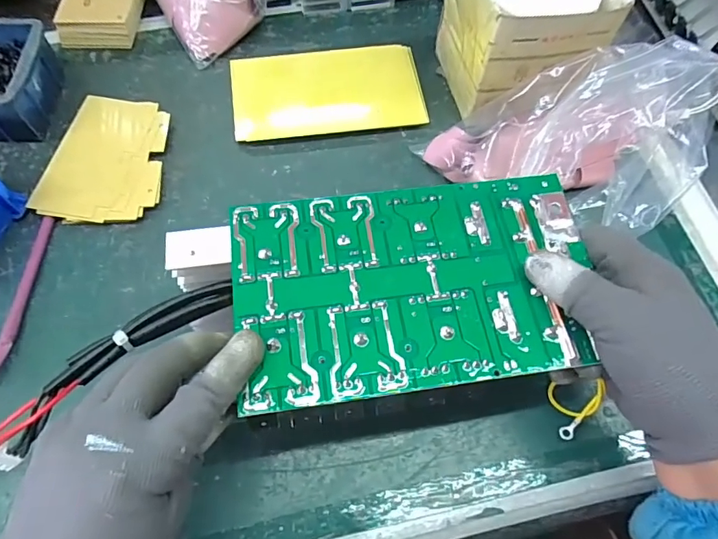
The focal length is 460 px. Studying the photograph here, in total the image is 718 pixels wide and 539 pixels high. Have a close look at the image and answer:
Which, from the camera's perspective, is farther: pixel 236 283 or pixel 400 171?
pixel 400 171

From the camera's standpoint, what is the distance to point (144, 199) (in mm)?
376

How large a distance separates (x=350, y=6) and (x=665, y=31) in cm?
33.1

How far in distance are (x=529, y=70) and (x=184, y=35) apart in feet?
1.07

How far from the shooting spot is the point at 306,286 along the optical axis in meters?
0.26

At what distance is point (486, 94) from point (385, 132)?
0.09 meters

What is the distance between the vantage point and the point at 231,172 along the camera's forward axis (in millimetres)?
400

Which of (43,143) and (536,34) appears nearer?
(536,34)

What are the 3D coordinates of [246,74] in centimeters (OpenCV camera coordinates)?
(-10.8, -18.7, 44.5)

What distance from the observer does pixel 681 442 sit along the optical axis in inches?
9.02

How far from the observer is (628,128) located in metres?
0.30

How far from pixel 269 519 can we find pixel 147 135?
320mm

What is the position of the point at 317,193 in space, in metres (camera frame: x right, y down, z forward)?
(-0.035, -0.064, 0.390)

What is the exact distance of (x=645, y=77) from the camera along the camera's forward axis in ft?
1.10

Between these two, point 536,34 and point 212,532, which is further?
point 536,34

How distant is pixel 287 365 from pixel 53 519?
0.11 meters

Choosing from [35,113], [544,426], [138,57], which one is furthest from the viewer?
[138,57]

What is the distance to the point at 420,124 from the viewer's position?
0.43 metres

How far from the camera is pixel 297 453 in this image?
0.997 feet

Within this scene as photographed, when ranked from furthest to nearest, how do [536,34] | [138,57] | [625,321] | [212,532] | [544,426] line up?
1. [138,57]
2. [536,34]
3. [544,426]
4. [212,532]
5. [625,321]

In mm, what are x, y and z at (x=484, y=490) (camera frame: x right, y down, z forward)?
(80, 141, 296)

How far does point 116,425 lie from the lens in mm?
203

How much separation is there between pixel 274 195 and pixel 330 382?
20.4 cm
